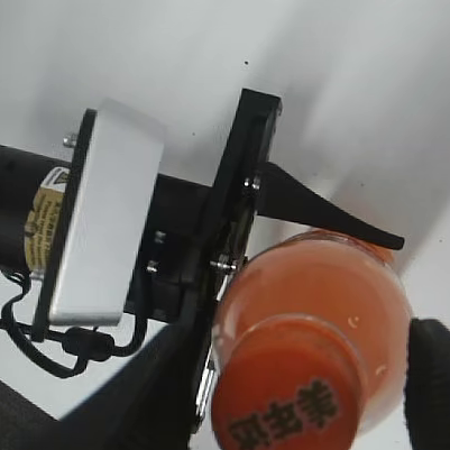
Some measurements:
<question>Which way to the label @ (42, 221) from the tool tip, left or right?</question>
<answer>Left.</answer>
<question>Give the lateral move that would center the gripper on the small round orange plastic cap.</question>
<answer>0.3cm left.</answer>
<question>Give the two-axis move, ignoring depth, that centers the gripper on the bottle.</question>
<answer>0.2cm right; 1.3cm up.</answer>
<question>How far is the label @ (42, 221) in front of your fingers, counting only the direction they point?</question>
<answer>Approx. 12.3cm.</answer>
